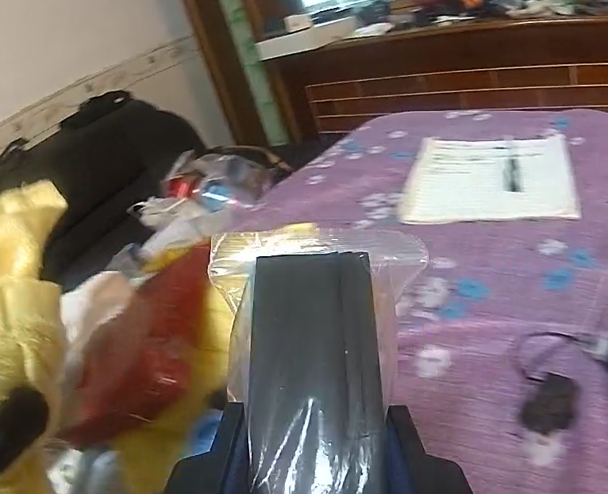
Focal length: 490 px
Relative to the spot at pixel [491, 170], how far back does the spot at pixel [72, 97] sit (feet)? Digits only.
3.1

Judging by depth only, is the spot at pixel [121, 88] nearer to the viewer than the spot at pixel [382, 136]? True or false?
false

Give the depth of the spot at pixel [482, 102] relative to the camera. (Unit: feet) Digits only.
3.7

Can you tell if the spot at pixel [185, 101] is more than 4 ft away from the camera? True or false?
true

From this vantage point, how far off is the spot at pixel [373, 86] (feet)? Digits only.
4.3

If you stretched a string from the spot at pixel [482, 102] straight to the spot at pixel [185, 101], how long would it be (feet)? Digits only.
3.7

